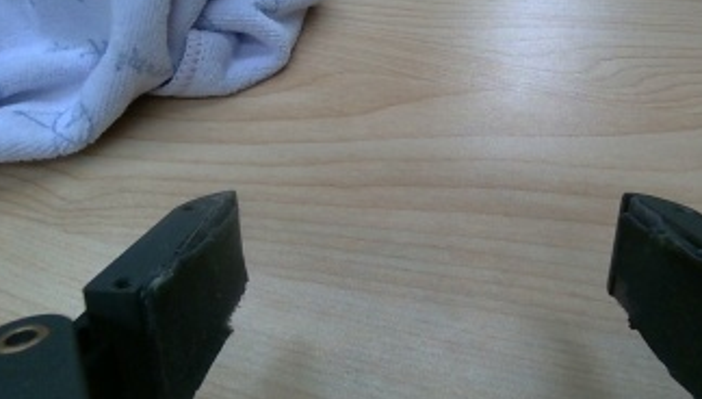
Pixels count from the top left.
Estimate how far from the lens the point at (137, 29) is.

5.8 inches

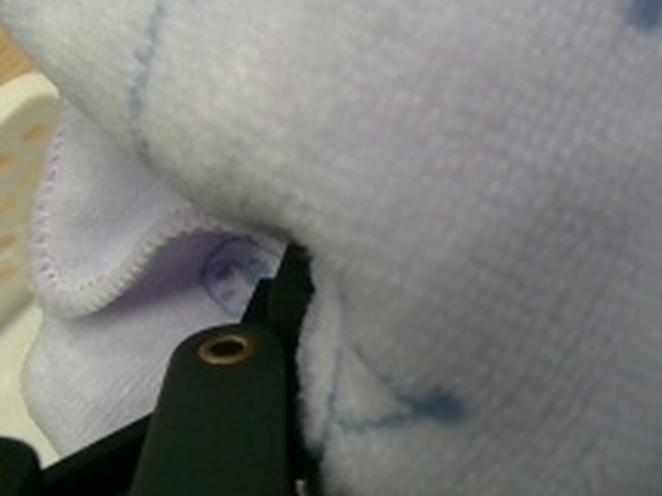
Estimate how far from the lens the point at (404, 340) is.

2.2 inches

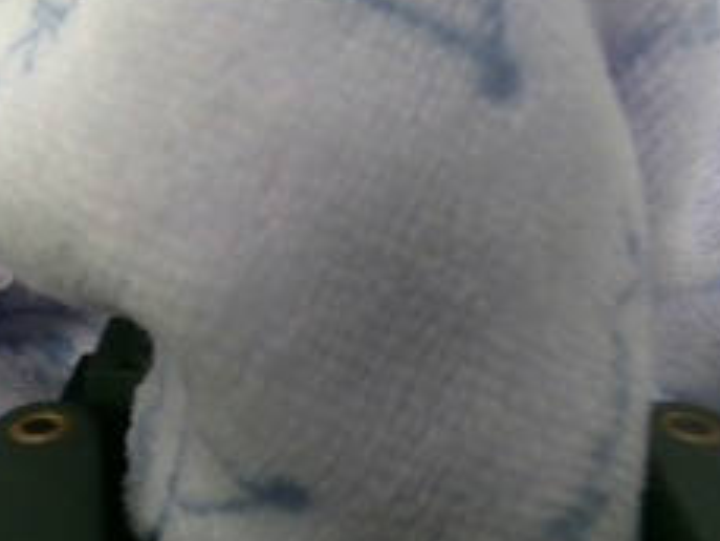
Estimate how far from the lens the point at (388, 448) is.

2.4 inches

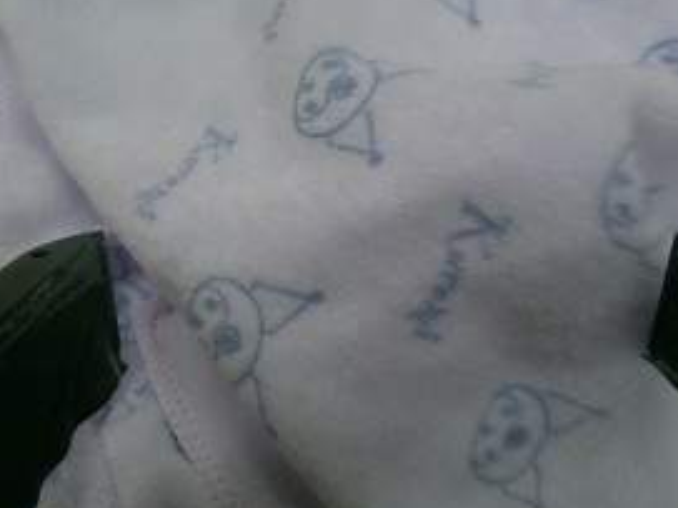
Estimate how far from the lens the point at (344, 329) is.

3.3 inches

